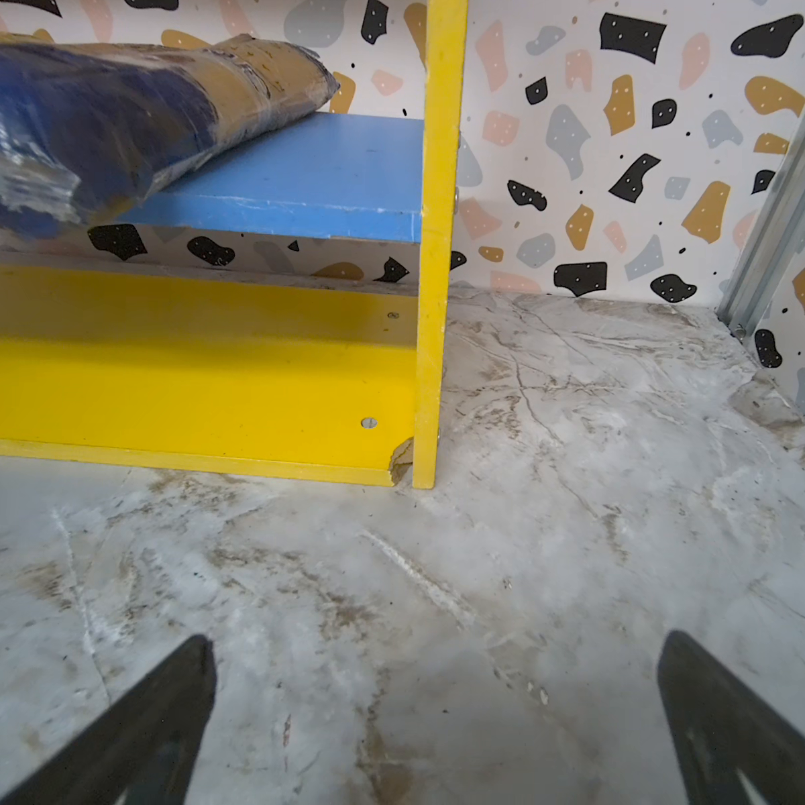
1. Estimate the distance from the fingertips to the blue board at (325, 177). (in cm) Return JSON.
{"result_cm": 18.1}
